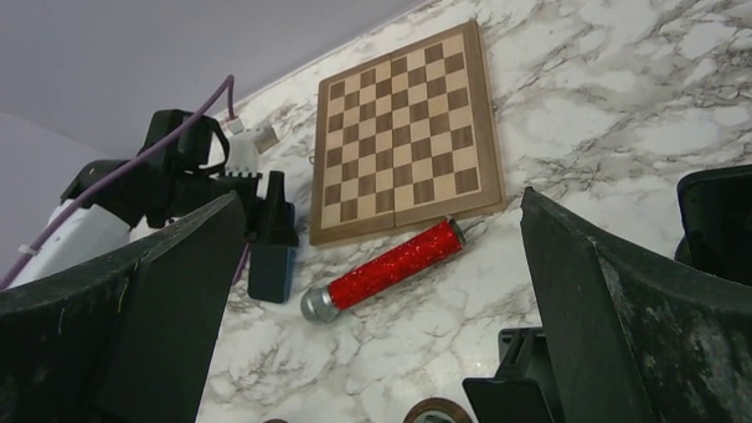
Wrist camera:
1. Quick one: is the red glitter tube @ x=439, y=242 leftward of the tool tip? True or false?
false
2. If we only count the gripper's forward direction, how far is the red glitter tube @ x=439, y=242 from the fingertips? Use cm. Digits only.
19.8
